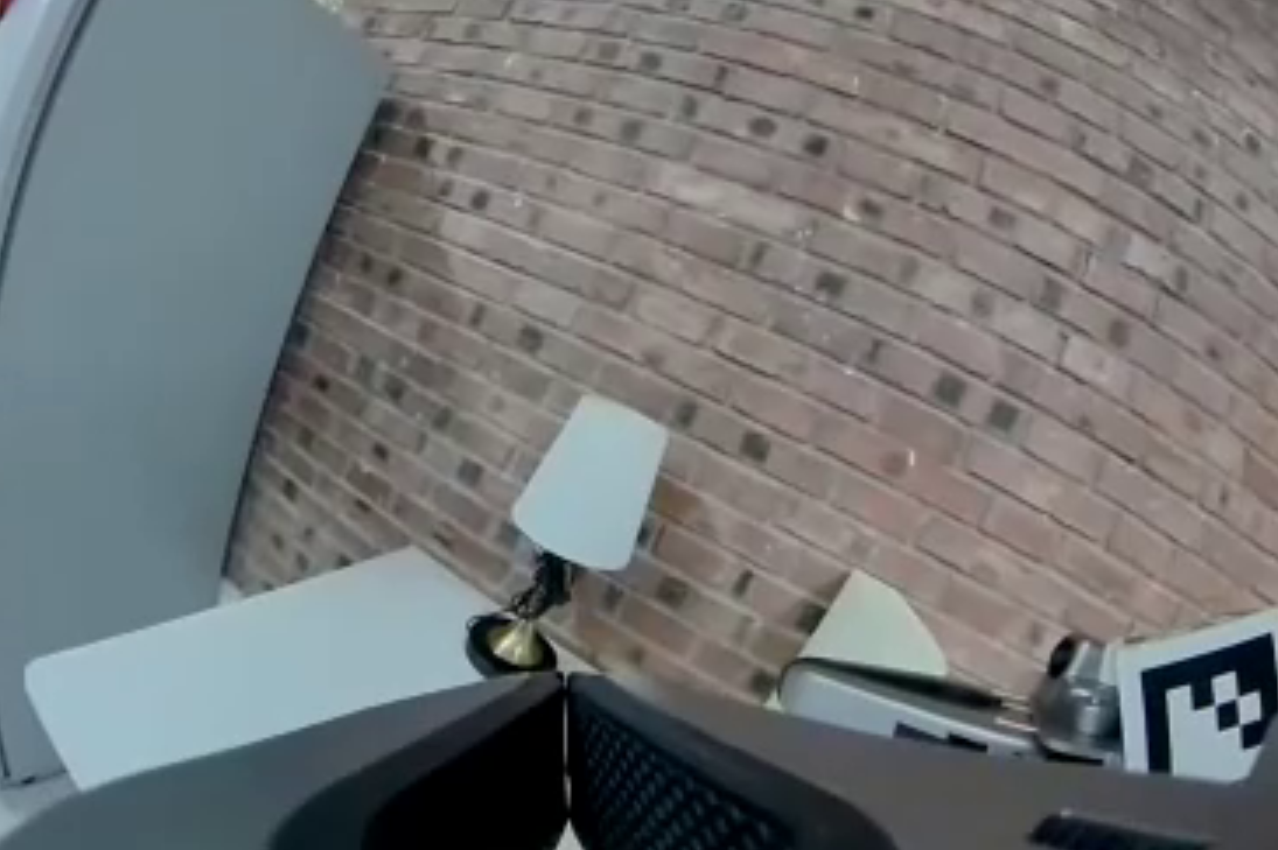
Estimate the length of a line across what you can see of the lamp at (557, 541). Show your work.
Physical span ≈ 12.5 cm
Edges: (516, 521), (610, 568)
Span in the image = √((610 − 516)² + (568 − 521)²) = 105 px
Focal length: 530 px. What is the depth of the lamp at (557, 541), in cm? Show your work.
Distance = focal length × physical span ÷ span in the image = 530 × 12.5 ÷ 105 = 63.1 cm
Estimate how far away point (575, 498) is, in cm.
61.3
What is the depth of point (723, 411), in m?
0.711
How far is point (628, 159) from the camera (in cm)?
75.3
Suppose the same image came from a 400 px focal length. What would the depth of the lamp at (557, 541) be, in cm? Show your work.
Distance = focal length × physical span ÷ span in the image = 400 × 12.5 ÷ 105 = 47.6 cm
